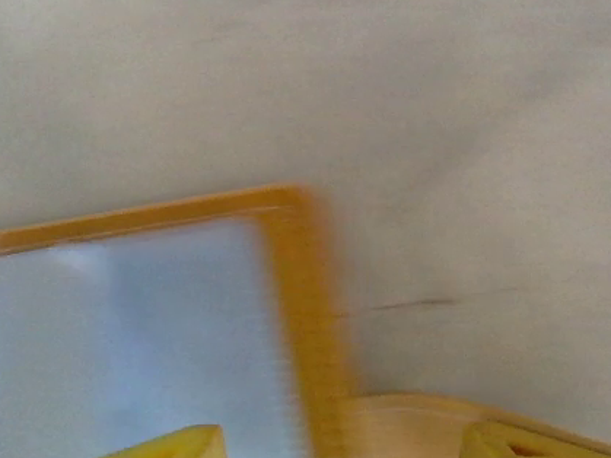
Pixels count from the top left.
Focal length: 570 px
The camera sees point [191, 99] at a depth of 3.8 inches.
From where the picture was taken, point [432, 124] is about 3.7 inches away.
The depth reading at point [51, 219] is 4.2 inches.
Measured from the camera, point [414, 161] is 3.7 inches away.
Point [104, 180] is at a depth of 4.0 inches.
